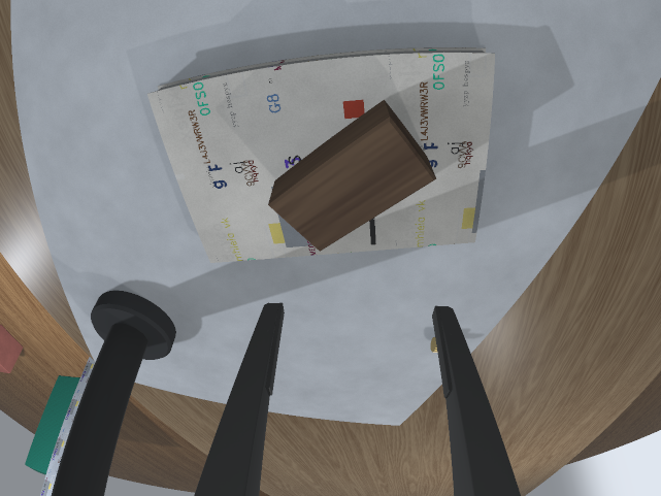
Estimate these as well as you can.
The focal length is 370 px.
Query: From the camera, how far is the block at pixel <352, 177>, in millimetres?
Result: 180 mm
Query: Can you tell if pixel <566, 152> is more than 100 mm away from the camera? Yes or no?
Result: Yes
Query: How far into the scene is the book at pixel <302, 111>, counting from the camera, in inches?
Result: 7.3 in
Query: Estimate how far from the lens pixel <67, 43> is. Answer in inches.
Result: 6.5 in
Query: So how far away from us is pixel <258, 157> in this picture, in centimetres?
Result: 20.5 cm
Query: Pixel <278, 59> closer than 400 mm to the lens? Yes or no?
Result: Yes
